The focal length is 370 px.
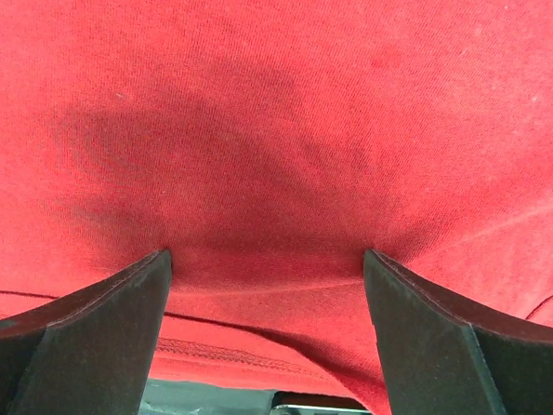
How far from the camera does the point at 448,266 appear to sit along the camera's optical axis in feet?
0.504

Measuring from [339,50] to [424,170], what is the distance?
0.050 m

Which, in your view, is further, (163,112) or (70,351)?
(163,112)

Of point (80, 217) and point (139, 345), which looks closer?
point (139, 345)

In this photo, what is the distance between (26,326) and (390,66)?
0.366 ft

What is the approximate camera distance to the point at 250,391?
223mm

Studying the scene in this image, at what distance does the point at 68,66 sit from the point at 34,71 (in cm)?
1.1

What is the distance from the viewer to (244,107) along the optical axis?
0.373 feet

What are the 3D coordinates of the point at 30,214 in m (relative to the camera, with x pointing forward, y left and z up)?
(0.139, 0.096, -0.003)

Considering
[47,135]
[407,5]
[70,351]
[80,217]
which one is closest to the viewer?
[70,351]

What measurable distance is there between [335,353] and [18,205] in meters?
0.159

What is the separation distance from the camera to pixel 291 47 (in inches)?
4.06

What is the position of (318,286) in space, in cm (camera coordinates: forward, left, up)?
(16.0, -1.8, -3.4)

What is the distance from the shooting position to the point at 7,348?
0.185 feet

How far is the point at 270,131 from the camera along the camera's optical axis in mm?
118

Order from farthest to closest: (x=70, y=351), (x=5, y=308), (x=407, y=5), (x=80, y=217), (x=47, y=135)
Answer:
(x=5, y=308) > (x=80, y=217) > (x=47, y=135) > (x=407, y=5) > (x=70, y=351)

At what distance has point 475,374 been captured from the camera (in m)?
0.068

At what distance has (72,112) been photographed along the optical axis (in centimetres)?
11.4

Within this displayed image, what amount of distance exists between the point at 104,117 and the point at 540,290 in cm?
18.8

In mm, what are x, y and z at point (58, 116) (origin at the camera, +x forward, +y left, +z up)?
(115, 70, 29)

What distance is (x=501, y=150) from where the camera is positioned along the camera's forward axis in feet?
0.396

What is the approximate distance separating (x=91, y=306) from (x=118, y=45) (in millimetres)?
72
